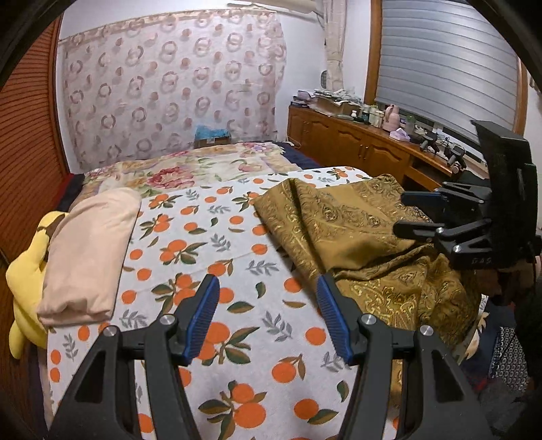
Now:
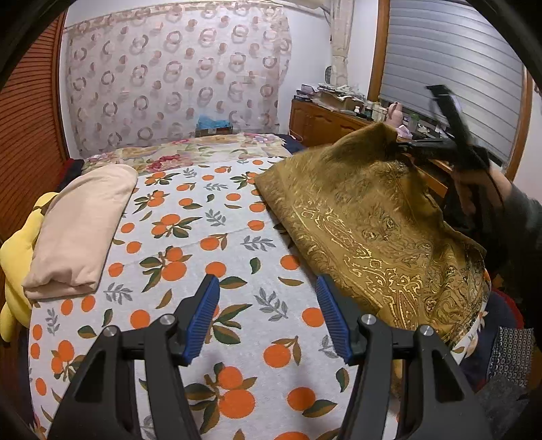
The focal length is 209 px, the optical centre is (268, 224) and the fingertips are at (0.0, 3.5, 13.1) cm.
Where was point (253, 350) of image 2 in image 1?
[262, 368]
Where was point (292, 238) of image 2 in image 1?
[294, 262]
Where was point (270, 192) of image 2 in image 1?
[269, 218]
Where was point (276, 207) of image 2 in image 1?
[276, 233]
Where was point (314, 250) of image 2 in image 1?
[314, 274]
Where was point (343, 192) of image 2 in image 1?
[339, 216]
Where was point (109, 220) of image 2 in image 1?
[117, 248]
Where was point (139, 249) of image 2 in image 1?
[150, 277]
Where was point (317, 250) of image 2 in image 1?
[318, 274]
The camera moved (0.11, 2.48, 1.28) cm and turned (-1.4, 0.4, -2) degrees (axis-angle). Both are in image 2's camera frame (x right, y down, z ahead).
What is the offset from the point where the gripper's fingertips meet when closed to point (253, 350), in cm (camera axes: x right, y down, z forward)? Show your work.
Match in image 1: (262, 368)
Lens distortion: too large to triangulate
Estimated depth ≈ 14.9 cm
Right of the camera ≈ -1.2 cm
Down from the camera ≈ 10.3 cm
Offset = (right, down, depth) - fingertips = (-1.2, 10.3, 14.9) - (0.0, 3.5, 13.1) = (-1.2, 6.8, 1.8) cm
Between the fingers? no
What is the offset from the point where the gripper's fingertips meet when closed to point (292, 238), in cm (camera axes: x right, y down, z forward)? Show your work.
Match in image 1: (294, 262)
Lens distortion: small
Corrected for the turn = (294, 262) rotated by (1.4, -0.4, 2) degrees = (291, 258)
Disparity in y = 258 - 238 = 20 px
Pixels from centre = 258 - 224 = 34 px
Depth = (focal length * move down - pixels from centre * move ahead) / disparity = (209 * 2.48 - 34 * 1.28) / 20 = (518.32 - 43.52) / 20 = 474.8 / 20 = 23.7 cm
Right of the camera = (x - centre x) * depth / focal length = (292 - 268) * 23.7 / 209 = 2.7 cm
Down from the camera = (y - centre y) * depth / focal length = (238 - 224) * 23.7 / 209 = 1.6 cm
Offset = (right, down, depth) - fingertips = (2.7, 1.6, 23.7) - (0.0, 3.5, 13.1) = (2.7, -1.9, 10.6) cm
Between the fingers? no
